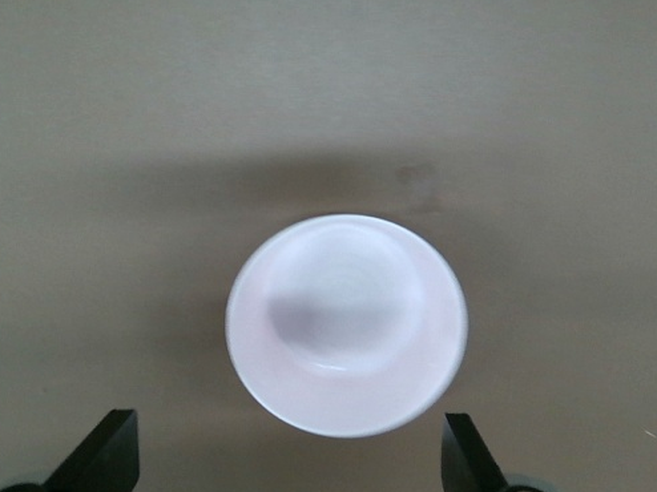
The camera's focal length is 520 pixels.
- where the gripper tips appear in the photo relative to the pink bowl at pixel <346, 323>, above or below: below
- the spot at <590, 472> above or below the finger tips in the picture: below
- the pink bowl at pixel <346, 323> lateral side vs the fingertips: right
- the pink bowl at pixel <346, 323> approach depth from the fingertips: 14.8 centimetres
